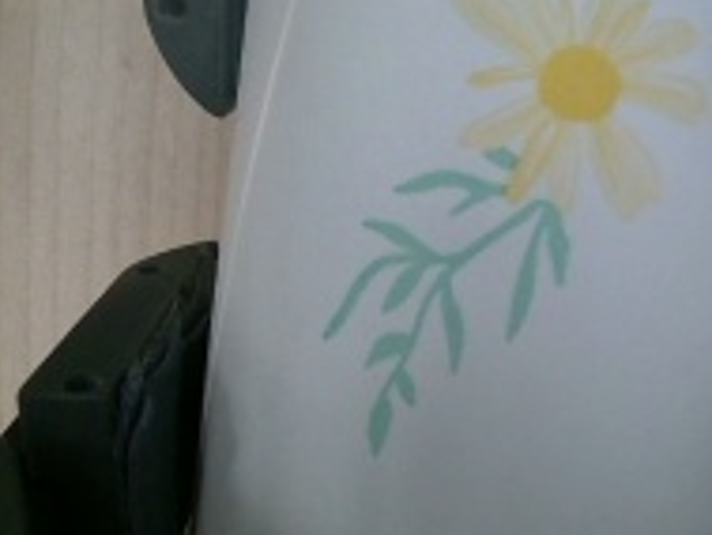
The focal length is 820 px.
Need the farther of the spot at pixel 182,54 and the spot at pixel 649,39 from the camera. the spot at pixel 182,54
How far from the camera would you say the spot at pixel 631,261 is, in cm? 5.7 centimetres
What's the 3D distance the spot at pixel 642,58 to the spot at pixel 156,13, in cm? 4.8 centimetres
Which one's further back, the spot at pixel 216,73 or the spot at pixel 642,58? the spot at pixel 216,73
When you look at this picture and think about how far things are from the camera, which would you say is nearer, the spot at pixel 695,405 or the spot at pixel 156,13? the spot at pixel 695,405
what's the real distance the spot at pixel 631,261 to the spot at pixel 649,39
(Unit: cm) 1.7 centimetres
